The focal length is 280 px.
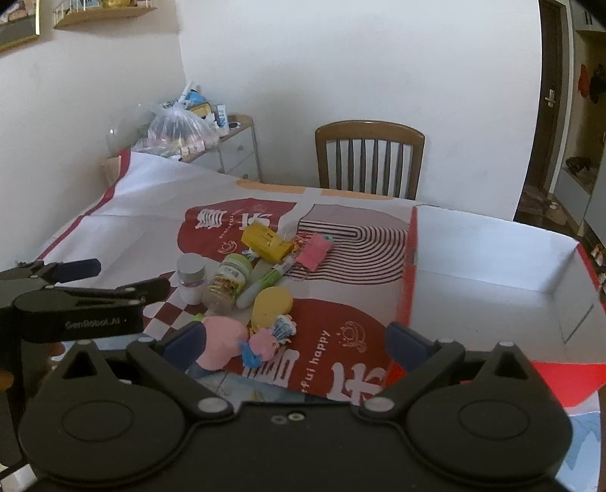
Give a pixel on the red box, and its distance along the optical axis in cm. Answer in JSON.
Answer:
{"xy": [492, 273], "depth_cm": 34.8}

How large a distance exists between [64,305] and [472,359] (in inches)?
7.74

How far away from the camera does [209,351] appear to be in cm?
30.0

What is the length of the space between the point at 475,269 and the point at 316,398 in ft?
0.947

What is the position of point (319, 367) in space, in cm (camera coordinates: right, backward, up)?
(2.4, -29.3, -11.9)

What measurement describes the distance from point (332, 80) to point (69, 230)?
109.9cm

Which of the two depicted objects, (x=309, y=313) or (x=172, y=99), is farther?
(x=172, y=99)

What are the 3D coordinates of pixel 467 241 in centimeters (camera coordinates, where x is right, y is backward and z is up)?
(23.5, -33.9, 2.3)

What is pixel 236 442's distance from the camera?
0.148 feet

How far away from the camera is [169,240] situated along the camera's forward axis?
1.714ft

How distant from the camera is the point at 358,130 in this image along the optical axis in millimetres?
1048

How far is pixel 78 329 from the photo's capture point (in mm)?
120

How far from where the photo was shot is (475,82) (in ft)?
2.553

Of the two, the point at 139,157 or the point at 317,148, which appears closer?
the point at 139,157

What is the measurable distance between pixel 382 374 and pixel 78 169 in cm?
106.0

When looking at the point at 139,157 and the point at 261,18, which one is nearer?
the point at 139,157

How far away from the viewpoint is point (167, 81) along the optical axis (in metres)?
1.021

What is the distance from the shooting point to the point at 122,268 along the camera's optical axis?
0.466m
